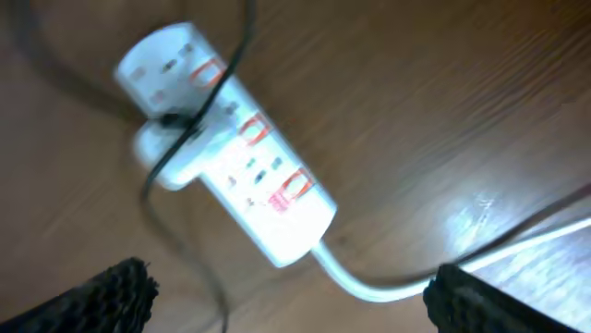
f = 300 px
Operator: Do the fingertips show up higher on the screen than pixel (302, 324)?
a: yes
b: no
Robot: a
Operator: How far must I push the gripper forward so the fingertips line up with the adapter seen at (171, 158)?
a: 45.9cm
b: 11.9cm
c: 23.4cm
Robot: b
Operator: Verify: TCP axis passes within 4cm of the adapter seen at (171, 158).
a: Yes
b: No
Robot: b
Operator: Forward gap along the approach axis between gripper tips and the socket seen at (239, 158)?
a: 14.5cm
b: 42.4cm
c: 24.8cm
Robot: a
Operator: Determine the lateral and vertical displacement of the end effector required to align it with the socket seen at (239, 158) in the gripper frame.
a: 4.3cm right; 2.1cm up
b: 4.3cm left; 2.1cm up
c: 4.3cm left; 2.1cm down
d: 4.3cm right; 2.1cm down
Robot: c
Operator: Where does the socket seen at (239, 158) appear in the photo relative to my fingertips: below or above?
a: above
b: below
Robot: a
